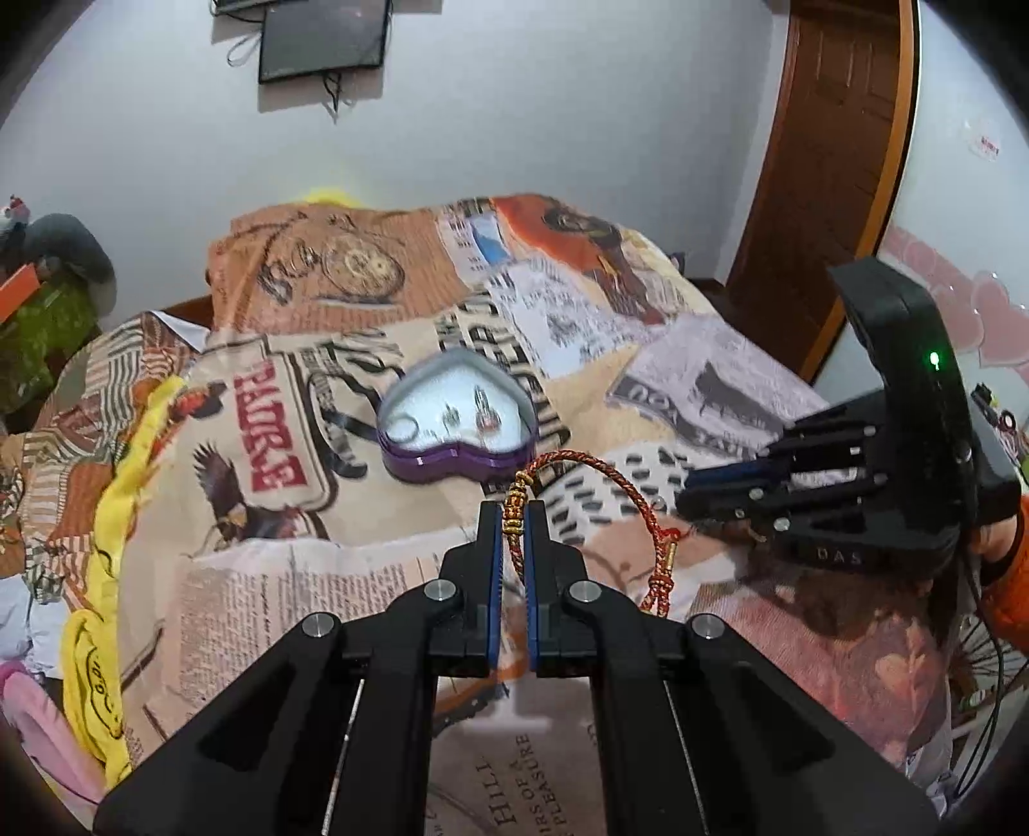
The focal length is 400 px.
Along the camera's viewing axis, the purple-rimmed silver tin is 9.2 in out.
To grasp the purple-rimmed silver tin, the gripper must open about 4.0 in.
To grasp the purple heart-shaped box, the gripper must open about 4.0 in.
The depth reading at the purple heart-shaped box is 10.0 in.
